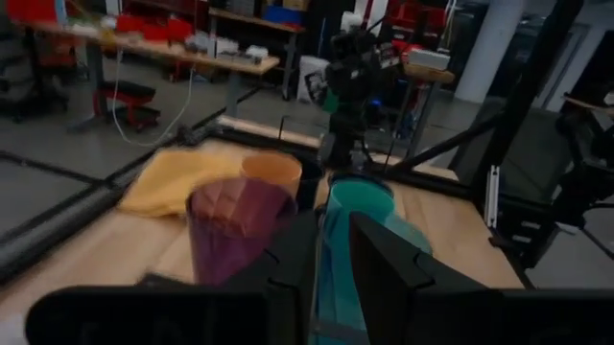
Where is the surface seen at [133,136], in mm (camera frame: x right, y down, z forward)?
(-1511, -335, 2663)

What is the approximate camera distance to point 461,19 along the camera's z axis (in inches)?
187.95

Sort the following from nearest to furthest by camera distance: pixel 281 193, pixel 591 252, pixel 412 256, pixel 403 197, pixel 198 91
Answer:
pixel 412 256, pixel 281 193, pixel 403 197, pixel 591 252, pixel 198 91

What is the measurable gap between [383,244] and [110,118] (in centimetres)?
333.3

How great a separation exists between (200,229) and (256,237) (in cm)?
4.0

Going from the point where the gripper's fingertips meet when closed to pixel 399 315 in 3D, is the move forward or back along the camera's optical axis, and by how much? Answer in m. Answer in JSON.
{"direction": "back", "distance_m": 0.046}

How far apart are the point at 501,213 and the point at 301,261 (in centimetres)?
88.7

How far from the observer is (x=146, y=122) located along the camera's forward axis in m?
2.845

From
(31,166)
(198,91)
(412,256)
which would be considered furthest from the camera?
(198,91)

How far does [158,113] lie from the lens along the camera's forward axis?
3001mm

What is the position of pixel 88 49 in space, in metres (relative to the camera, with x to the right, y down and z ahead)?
(-1.809, -1.037, 2.524)

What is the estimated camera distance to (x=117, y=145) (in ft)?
8.121

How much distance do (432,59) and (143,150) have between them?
2338 millimetres

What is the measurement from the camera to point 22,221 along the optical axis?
1586mm

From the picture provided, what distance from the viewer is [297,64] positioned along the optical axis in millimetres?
4486

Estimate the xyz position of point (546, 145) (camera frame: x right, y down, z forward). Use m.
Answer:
(1.180, -0.150, 1.527)

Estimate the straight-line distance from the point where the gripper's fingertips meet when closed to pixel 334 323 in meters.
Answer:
0.113

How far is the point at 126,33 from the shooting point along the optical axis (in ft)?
7.826

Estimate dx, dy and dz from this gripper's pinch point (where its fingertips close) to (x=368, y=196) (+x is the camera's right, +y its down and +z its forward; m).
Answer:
(0.064, 0.008, 0.274)

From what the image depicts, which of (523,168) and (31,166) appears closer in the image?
(523,168)

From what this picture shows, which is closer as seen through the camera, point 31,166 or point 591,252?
point 31,166

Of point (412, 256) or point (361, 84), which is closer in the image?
point (412, 256)

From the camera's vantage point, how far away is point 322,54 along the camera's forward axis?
14.517 ft

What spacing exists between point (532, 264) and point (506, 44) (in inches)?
201.42

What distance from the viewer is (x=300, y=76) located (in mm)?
4491

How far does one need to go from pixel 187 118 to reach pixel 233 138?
265.2cm

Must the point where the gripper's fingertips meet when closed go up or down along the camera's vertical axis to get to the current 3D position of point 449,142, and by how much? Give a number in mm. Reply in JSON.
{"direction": "up", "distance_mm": 100}
